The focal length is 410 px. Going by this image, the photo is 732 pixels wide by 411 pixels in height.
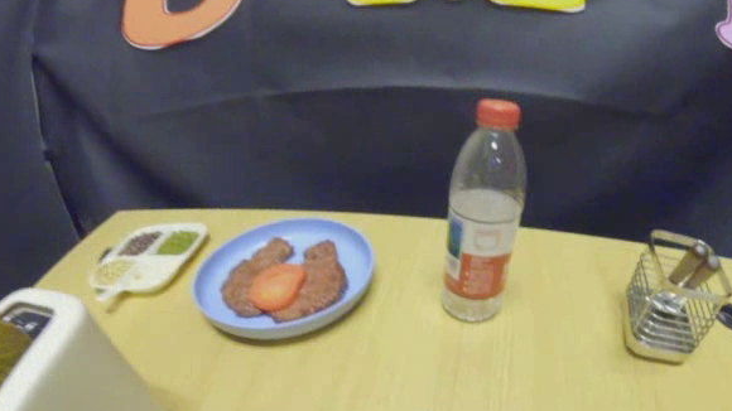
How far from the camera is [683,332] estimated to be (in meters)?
0.28

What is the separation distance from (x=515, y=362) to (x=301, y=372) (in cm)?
19.6

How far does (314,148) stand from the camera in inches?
27.80

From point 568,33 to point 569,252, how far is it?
391 mm

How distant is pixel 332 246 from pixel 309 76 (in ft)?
1.16

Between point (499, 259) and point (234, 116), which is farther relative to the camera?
point (234, 116)

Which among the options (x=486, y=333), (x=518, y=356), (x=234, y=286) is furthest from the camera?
(x=234, y=286)

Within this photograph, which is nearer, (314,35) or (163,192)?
(314,35)

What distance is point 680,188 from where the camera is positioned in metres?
0.56

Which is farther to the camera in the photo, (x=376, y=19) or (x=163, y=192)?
(x=163, y=192)

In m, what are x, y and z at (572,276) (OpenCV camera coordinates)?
(0.243, 0.087, 0.431)

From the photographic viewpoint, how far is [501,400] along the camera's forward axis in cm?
27.9

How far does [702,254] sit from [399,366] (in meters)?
0.27

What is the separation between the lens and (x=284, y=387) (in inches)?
12.47

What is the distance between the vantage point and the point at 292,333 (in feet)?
1.18

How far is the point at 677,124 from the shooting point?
513 millimetres

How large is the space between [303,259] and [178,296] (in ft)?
0.55

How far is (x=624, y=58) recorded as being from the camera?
1.637 feet

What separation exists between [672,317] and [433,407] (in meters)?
0.26

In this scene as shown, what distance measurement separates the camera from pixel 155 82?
0.68 metres

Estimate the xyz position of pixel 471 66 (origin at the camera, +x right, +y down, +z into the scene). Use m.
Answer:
(0.149, -0.260, 0.589)

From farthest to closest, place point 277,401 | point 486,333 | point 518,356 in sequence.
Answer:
1. point 486,333
2. point 518,356
3. point 277,401

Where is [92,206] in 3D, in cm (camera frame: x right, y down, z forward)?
(-67.2, -5.7, 83.7)
